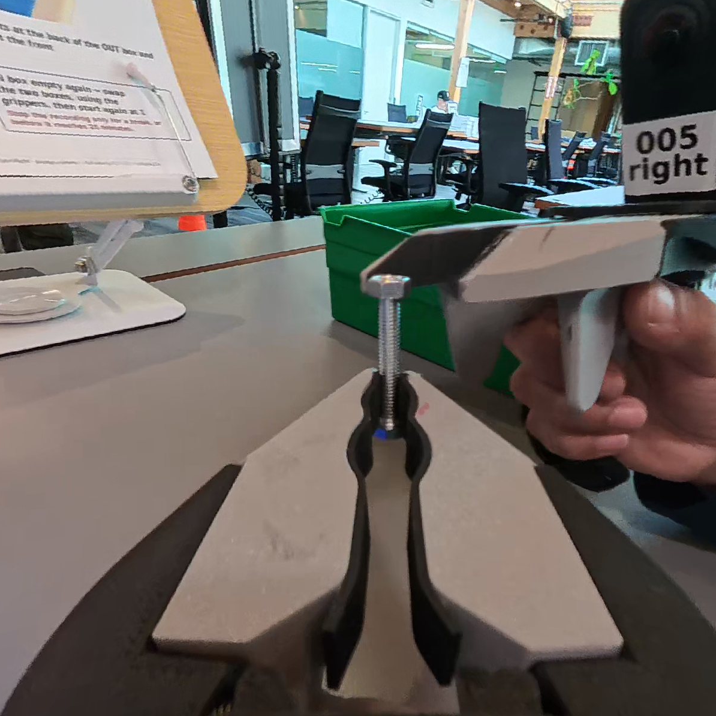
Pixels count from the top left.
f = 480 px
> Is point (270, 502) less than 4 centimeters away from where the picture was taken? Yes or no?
no
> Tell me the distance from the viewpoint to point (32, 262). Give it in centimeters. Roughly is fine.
Its depth is about 58 centimeters.
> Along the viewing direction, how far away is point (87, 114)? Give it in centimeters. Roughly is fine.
It's roughly 38 centimeters from the lens.
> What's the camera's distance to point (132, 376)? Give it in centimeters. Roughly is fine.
Somewhere near 36 centimeters.
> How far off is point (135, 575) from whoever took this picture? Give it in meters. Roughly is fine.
That's 0.07 meters.
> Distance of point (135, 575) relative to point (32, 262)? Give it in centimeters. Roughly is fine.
~62 centimeters
